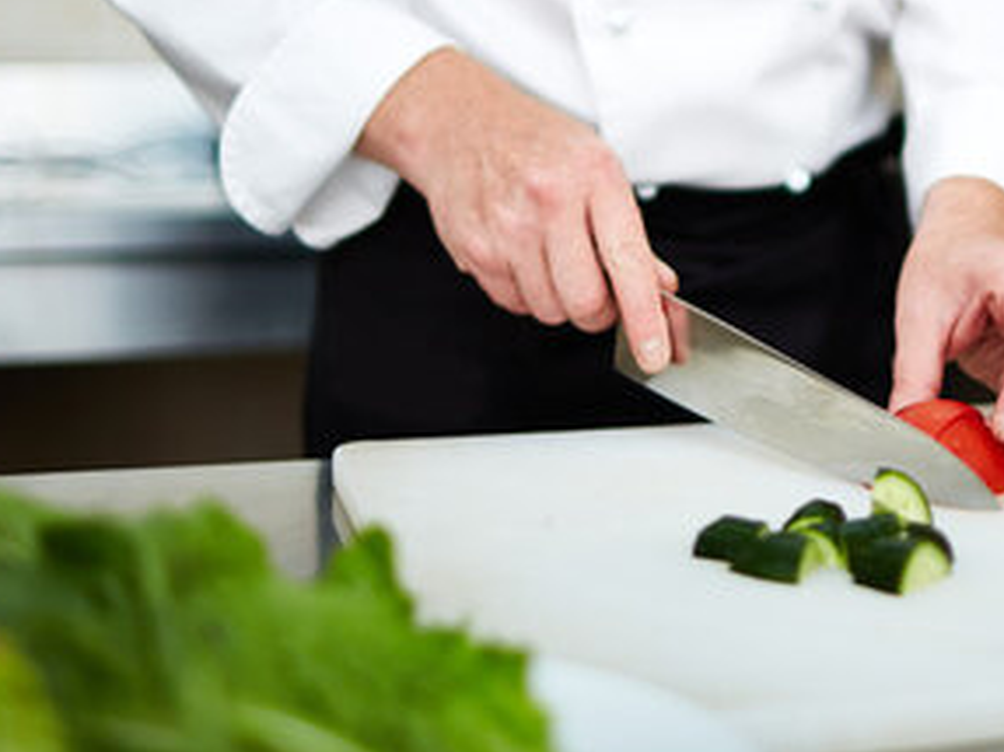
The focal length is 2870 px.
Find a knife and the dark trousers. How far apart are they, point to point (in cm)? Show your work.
Knife: pixel (795, 407), depth ≈ 132.7 cm
Dark trousers: pixel (564, 376), depth ≈ 152.8 cm
Gap across the image ≈ 12.2 cm
Depth gap = 152.8 − 132.7 = 20.1 cm
Distance = √(gap across the image² + depth gap²) = √(12.2² + 20.1²) = 23.5 cm
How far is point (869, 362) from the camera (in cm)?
163.9
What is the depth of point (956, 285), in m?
1.39
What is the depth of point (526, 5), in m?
1.56
